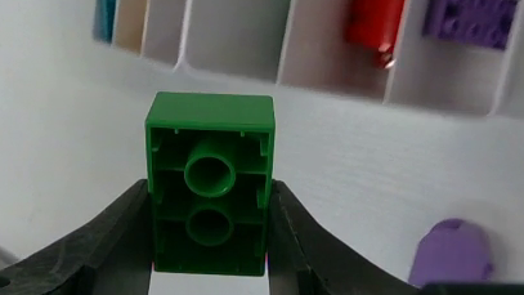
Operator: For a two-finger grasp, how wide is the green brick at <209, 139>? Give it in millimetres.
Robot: I'd say 31 mm.
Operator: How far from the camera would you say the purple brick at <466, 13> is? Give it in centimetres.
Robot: About 26.9 cm.
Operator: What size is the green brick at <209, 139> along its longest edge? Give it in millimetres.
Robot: I'd put the green brick at <209, 139> at 49 mm.
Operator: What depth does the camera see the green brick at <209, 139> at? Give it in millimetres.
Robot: Depth: 129 mm.
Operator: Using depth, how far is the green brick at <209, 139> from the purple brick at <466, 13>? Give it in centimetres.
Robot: I get 20.3 cm.
